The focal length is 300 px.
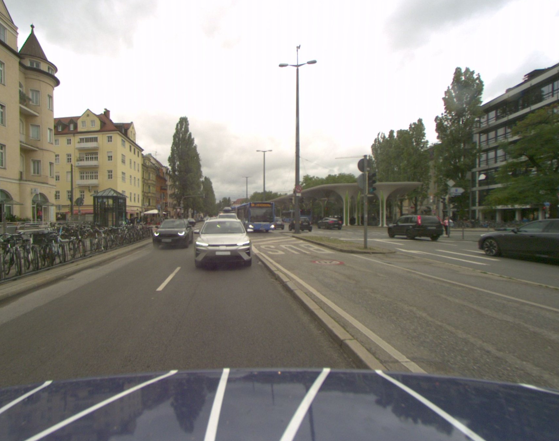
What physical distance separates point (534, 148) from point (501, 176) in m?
4.83

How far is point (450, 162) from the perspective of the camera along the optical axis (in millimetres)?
59220

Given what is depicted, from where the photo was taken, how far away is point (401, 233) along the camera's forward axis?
23.4 meters

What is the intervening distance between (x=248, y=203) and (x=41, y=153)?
23441 millimetres

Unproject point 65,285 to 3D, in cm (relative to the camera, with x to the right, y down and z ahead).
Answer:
(-555, 168, 678)

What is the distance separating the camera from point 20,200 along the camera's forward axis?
2478 centimetres

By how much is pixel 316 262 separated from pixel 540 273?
19.3 ft

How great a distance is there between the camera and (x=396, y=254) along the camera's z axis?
40.0 ft

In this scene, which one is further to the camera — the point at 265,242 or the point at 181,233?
the point at 265,242

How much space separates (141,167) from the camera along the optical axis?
64.8 metres

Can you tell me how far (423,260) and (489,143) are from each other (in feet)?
196

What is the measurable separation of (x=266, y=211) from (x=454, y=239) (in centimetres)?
1515

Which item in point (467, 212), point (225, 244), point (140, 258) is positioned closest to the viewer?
point (225, 244)

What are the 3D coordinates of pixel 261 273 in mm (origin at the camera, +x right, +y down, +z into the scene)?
(-617, 1518, 8573)

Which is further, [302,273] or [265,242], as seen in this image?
[265,242]

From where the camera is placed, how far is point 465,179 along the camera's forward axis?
189ft

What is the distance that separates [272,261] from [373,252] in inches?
164

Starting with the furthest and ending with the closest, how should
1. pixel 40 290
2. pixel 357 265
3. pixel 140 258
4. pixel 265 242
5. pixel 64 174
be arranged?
1. pixel 64 174
2. pixel 265 242
3. pixel 140 258
4. pixel 357 265
5. pixel 40 290

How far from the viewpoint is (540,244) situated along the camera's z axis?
1136 cm

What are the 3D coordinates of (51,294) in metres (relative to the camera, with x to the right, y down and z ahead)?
(-5.16, 1.69, 5.87)

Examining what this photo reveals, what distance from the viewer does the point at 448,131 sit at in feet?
194

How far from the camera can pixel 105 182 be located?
50.6 m

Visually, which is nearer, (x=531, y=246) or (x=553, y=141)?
(x=531, y=246)
